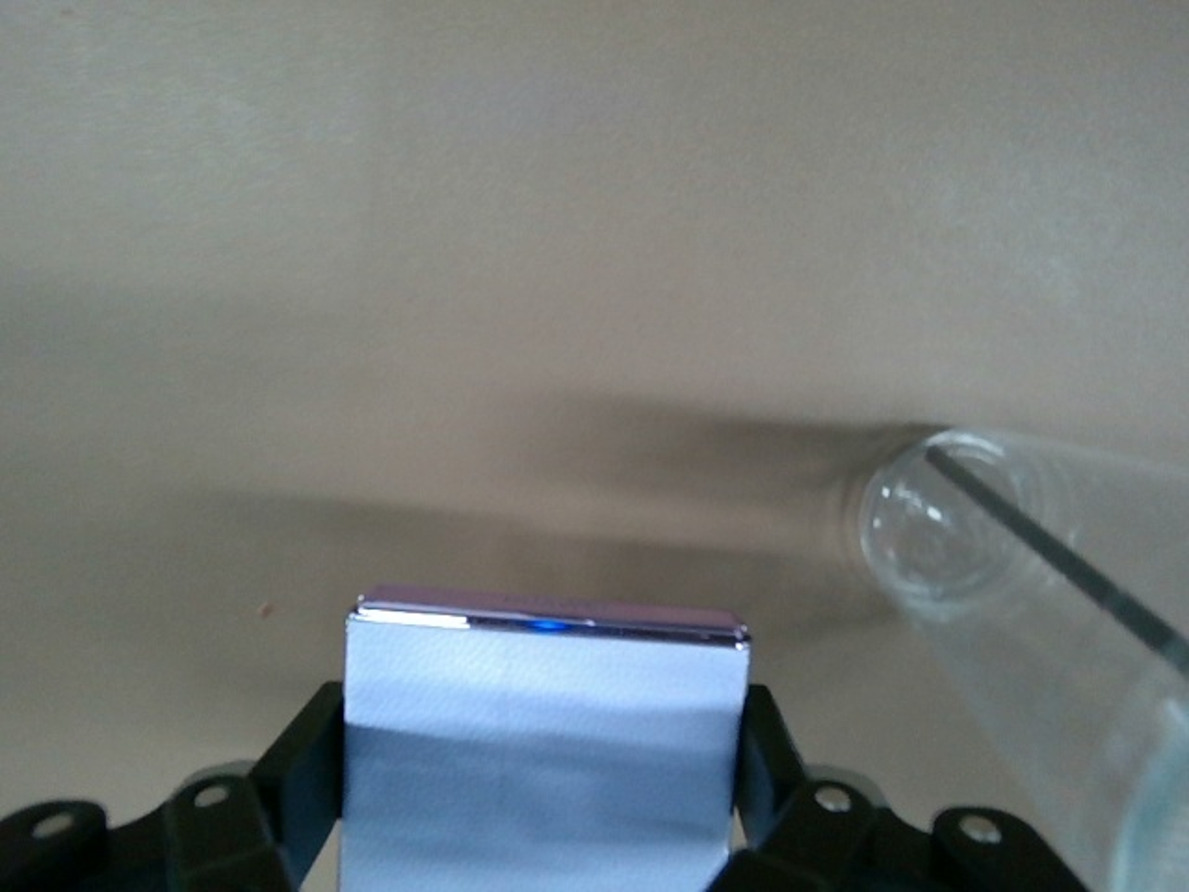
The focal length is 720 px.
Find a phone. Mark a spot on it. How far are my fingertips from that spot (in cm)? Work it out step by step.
Where the fingertips would meet: at (551, 710), depth ≈ 16.4 cm
Phone: at (543, 744), depth ≈ 13.6 cm
Ahead = object depth - fingertip depth = 13.6 - 16.4 = -2.8 cm
Right of the fingertips ≈ 0.0 cm
Down from the fingertips ≈ -0.4 cm
Total distance = sqrt(ahead^2 + right^2 + down^2) = sqrt((-2.8)^2 + 0.0^2 + (-0.4)^2) = 2.8 cm
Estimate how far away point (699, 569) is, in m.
0.24
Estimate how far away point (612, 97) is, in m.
0.20
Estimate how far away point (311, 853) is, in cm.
12.7
